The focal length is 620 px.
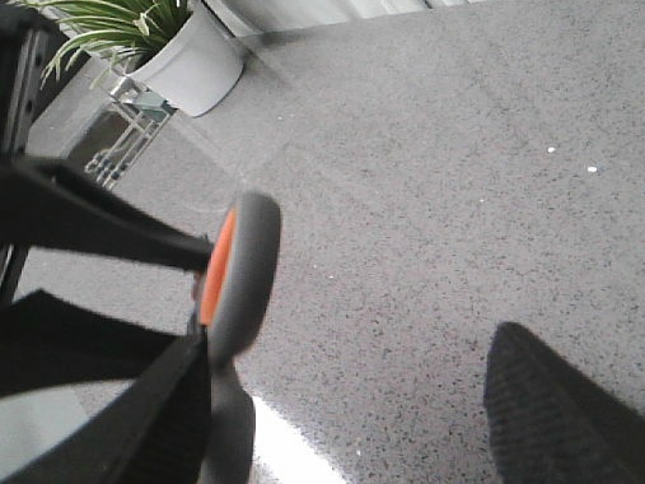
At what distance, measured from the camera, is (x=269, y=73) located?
1.028 metres

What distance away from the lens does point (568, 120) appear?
49.7cm

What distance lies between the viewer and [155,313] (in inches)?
30.42

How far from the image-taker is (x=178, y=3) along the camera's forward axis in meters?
1.015

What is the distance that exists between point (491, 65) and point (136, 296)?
531 mm

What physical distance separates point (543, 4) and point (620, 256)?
1.119ft

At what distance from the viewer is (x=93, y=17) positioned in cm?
101.0

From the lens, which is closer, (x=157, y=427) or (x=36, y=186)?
(x=157, y=427)

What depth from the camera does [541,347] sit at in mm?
100

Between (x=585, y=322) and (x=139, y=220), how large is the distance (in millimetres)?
282

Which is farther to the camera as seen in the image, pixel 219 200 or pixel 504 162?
pixel 219 200

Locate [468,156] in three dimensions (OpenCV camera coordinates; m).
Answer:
(0.132, -0.077, 0.554)

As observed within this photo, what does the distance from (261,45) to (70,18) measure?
32.2 cm

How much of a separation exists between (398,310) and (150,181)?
27.74 inches

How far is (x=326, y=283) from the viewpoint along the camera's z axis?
0.576 metres

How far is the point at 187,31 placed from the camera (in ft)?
3.339

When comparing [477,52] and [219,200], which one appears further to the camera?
[219,200]

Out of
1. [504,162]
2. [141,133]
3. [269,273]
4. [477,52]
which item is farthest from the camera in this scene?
[141,133]

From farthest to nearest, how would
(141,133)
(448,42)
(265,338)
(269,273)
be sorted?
1. (141,133)
2. (448,42)
3. (265,338)
4. (269,273)

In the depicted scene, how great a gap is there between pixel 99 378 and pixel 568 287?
29.9 cm

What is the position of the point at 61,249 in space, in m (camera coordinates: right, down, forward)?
(-0.085, 0.002, 0.209)

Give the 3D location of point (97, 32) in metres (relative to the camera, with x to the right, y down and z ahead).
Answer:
(-0.366, -0.341, 1.023)

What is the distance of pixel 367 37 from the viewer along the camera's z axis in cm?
85.7
